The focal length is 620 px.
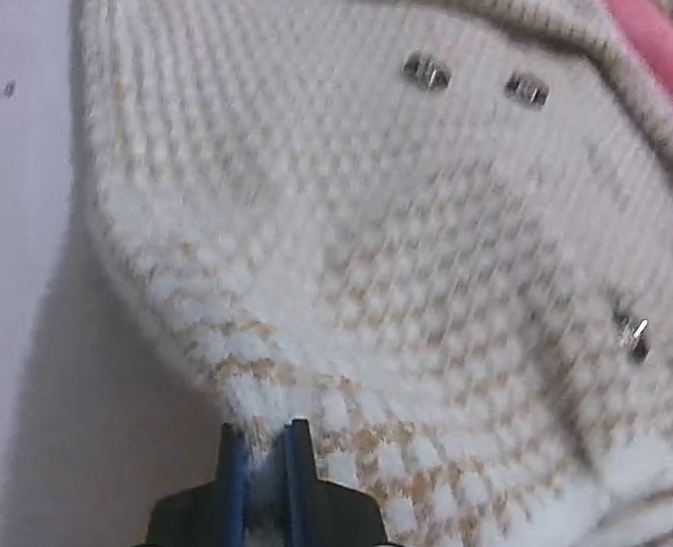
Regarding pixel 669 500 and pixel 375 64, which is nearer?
pixel 669 500

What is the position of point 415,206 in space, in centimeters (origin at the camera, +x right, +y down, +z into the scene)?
(3.3, -2.8, 25.8)

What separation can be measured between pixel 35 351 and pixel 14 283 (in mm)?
27

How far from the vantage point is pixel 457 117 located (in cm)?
30.9

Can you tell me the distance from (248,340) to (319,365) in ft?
0.070

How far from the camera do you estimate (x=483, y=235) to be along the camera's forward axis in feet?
0.832

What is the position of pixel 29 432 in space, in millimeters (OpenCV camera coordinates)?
(-95, 50, 173)

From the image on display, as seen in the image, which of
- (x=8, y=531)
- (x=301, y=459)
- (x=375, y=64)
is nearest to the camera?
(x=301, y=459)

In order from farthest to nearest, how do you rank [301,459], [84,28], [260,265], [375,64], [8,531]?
[375,64] > [84,28] > [260,265] > [8,531] > [301,459]

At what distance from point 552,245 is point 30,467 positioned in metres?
0.218

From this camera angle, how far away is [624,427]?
0.720 ft

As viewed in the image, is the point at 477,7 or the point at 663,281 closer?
the point at 663,281

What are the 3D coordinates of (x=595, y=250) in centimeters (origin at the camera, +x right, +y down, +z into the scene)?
(13.5, -1.3, 30.0)

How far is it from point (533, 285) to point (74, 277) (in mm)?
178

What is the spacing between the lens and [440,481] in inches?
6.60

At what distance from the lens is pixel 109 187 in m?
0.218

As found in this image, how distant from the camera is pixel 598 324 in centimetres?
23.8

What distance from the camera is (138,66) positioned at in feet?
0.844

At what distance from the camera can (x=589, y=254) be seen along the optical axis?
29.4 centimetres

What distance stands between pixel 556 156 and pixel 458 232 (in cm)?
12.3

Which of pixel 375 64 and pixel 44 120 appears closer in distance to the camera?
pixel 44 120

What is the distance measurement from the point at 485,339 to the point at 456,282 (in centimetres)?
2.5

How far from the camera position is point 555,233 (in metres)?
0.260
